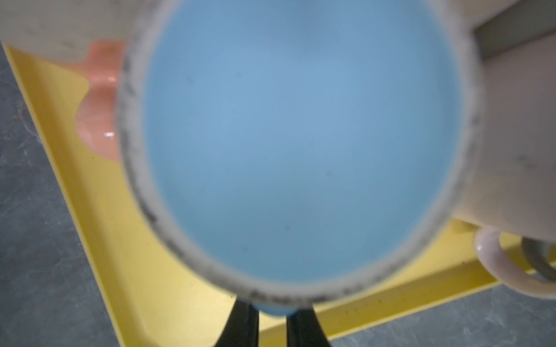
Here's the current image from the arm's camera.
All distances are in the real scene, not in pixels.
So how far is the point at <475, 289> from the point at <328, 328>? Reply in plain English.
Roughly 9.7 centimeters in a straight line.
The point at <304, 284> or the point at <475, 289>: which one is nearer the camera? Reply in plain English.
It's the point at <304, 284>.
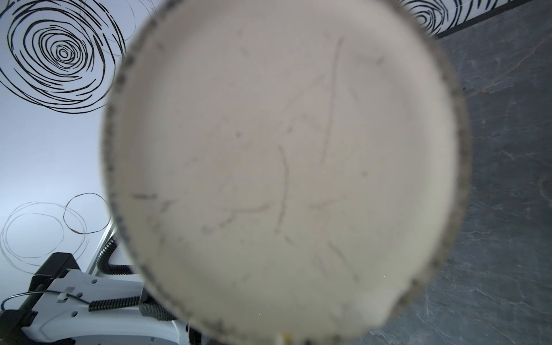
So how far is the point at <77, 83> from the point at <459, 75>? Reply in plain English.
Roughly 87.4 centimeters in a straight line.
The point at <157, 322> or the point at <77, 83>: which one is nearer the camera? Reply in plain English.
It's the point at <157, 322>.
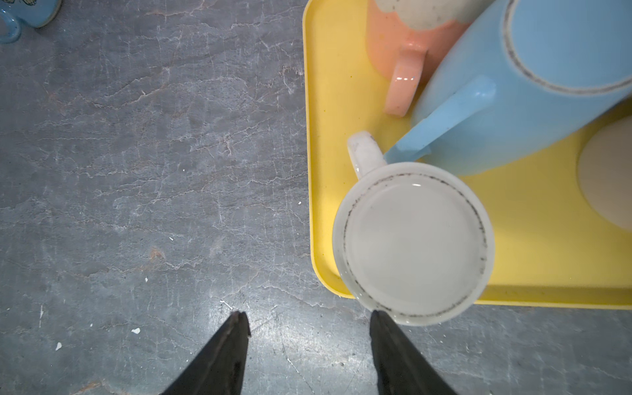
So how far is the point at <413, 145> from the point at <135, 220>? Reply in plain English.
Roughly 29.5 centimeters in a straight line.
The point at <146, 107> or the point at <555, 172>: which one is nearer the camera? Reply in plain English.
It's the point at <555, 172>.
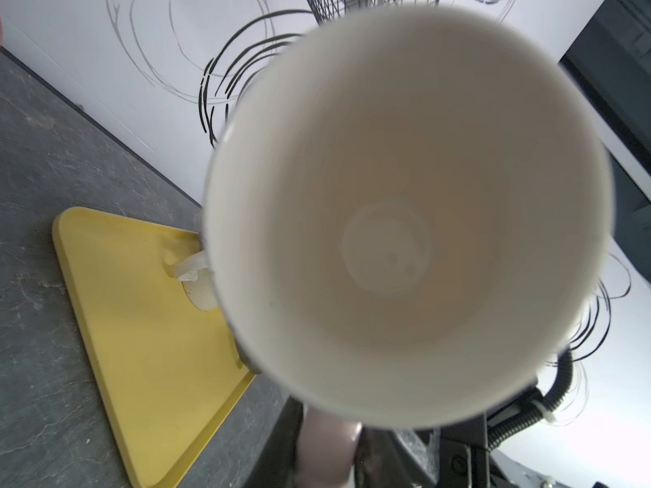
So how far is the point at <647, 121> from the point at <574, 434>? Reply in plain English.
Roughly 205.2 centimeters in a straight line.
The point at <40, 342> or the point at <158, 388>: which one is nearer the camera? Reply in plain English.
It's the point at <40, 342>.
